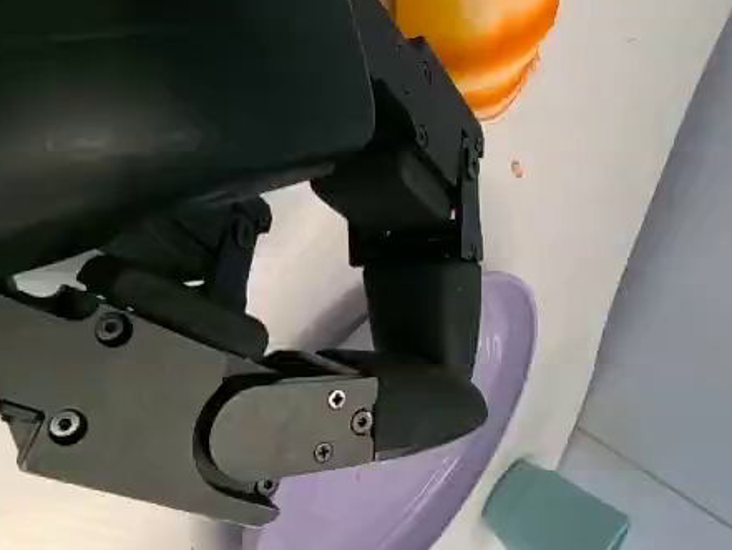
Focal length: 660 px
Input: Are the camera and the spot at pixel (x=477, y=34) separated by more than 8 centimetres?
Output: Yes.
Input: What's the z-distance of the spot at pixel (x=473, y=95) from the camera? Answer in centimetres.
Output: Around 21.7 centimetres.
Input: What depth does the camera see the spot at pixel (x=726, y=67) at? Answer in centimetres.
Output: Around 45.8 centimetres.
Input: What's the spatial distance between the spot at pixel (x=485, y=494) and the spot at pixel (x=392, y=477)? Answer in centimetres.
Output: Around 17.8 centimetres.
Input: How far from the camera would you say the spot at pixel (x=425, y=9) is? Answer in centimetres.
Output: Around 19.6 centimetres.
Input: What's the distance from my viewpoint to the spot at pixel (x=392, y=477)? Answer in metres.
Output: Around 0.345 metres.
